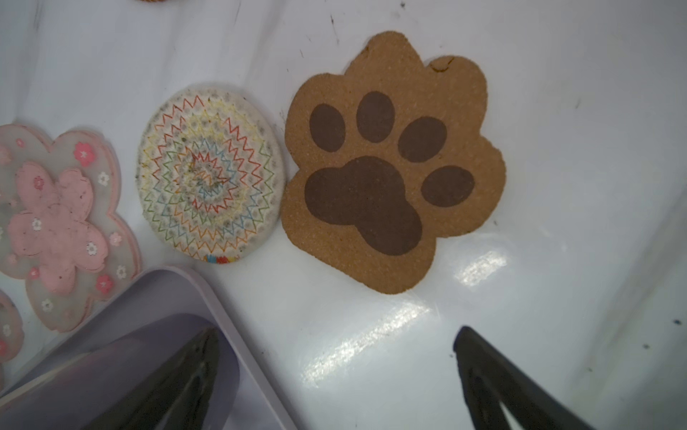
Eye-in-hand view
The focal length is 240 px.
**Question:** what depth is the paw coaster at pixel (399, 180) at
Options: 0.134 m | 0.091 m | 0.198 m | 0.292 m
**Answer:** 0.134 m

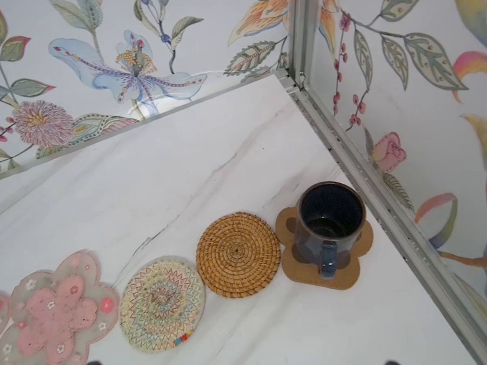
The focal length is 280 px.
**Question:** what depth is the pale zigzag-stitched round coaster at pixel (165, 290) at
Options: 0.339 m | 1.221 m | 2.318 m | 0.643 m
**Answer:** 0.339 m

